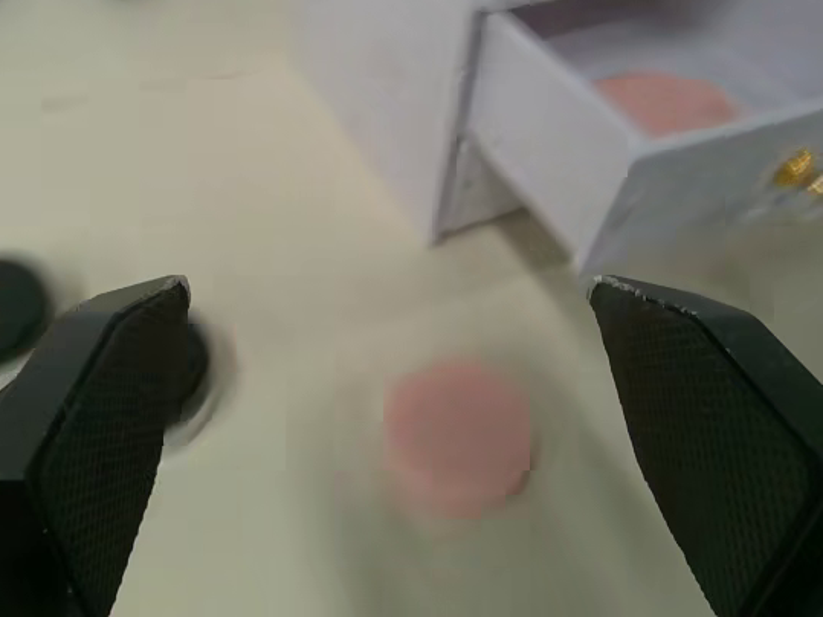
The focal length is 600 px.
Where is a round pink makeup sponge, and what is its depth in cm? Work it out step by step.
Location: (458, 422)
Endpoints: (457, 362), (457, 516)
Apparent size = 516 − 362 = 154 px
True size ≈ 5.9 cm
Depth = focal length × true size ÷ apparent size = 600 × 5.9 ÷ 154 = 23.0 cm
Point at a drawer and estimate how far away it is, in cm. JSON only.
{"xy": [617, 188], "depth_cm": 16.4}
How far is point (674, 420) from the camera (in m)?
0.077
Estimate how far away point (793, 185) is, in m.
0.190
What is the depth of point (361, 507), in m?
0.207
